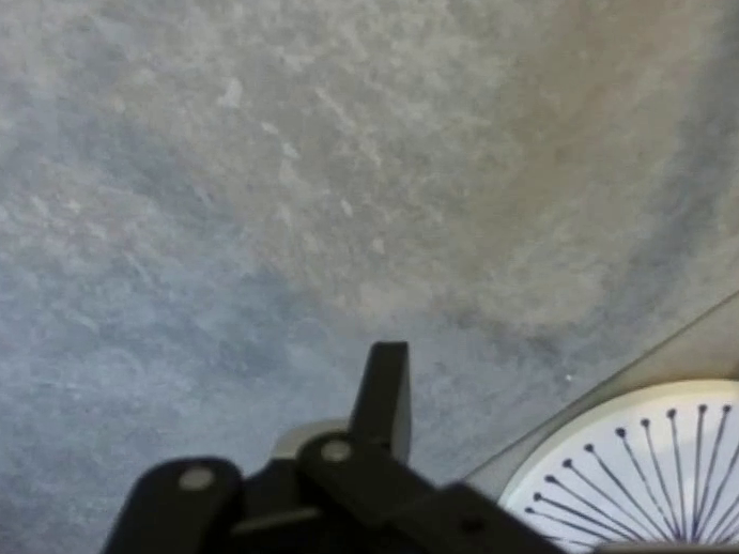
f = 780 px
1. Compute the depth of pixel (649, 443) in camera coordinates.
18cm
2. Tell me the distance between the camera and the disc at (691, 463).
18cm
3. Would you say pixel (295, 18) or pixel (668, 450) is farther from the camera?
pixel (668, 450)
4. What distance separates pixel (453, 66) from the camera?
16cm
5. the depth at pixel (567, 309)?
17cm
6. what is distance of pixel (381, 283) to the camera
18cm
